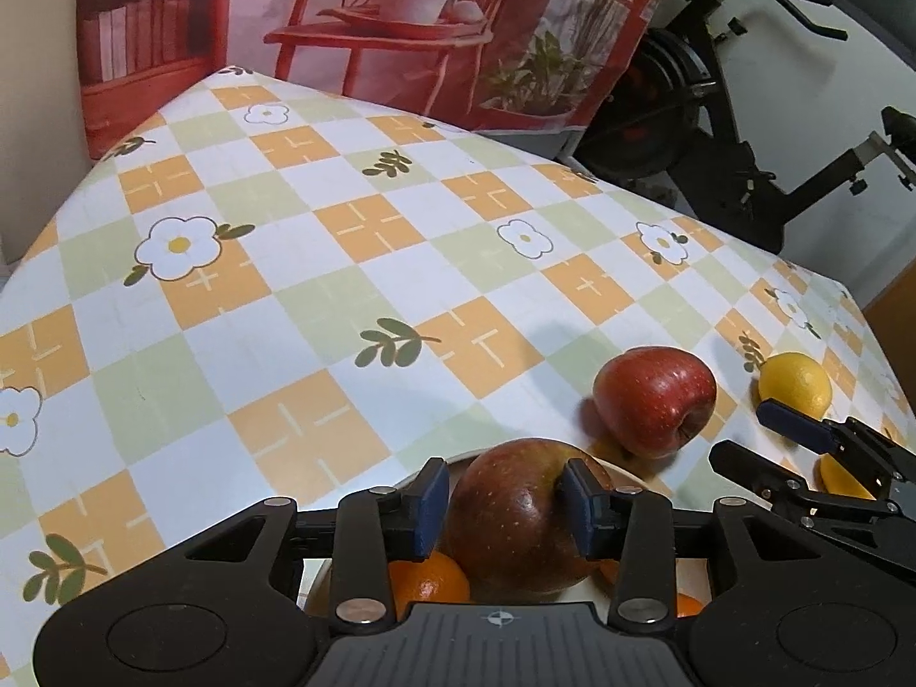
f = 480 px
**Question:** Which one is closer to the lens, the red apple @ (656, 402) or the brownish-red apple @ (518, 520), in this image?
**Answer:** brownish-red apple

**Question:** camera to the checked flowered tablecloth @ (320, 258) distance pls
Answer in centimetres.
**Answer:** 26.2

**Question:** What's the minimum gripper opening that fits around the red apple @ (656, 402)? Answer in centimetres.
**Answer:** 6.2

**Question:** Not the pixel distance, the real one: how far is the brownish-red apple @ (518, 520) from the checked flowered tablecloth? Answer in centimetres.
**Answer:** 19.5

